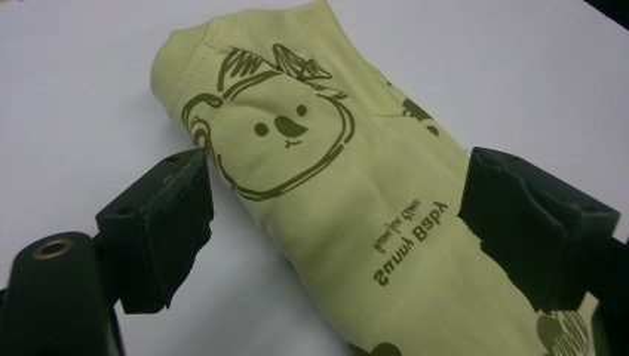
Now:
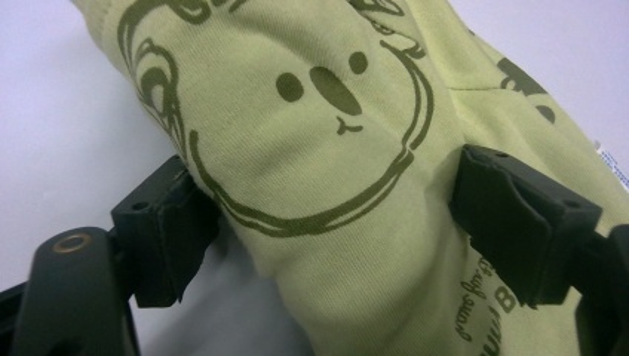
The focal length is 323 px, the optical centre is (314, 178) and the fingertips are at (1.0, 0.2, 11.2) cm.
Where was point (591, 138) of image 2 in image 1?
[462, 146]
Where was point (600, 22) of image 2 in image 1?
[479, 75]
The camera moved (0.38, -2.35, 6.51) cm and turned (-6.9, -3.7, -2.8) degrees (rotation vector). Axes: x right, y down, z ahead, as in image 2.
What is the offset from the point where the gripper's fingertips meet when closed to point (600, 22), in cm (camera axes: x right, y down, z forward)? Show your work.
Same point in image 1: (479, 75)
Lens distortion: small
With the camera's turn undone = (479, 75) rotated by (6.9, 3.7, 2.8) degrees = (521, 35)
Shift in x = 521 - 600 = -79 px
Pixels from centre = 521 - 314 = 207 px
Depth = (focal length * move right - pixels from centre * move ahead) / shift = (323 * 0.38 - 207 * 6.51) / (-79) = (122.74 - 1347.57) / (-79) = -1224.83 / (-79) = 15.5 cm
Right of the camera = (x - centre x) * depth / focal length = (600 - 314) * 15.5 / 323 = 13.7 cm
Down from the camera = (y - centre y) * depth / focal length = (22 - 178) * 15.5 / 323 = -7.5 cm
Offset = (right, down, depth) - fingertips = (13.7, -7.5, 15.5) - (1.0, 0.2, 11.2) = (12.7, -7.7, 4.3) cm
Between the fingers? no
